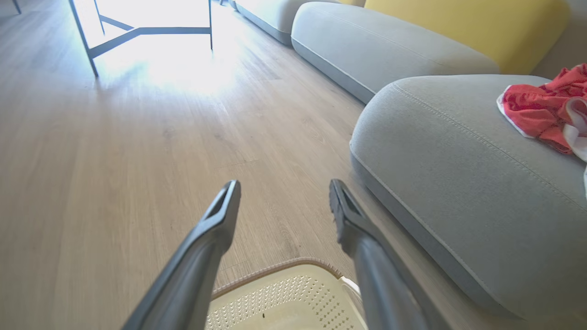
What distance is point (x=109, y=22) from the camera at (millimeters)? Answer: About 1262 millimeters from the camera.
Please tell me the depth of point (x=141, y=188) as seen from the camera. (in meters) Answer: The depth is 0.606 meters.
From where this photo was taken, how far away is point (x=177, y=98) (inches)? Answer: Looks like 37.5 inches.
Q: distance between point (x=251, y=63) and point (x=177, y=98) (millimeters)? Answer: Roughly 568 millimeters in a straight line.
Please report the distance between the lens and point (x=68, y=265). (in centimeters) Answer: Estimated at 44.2 centimeters.
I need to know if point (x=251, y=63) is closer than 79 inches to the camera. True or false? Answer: True
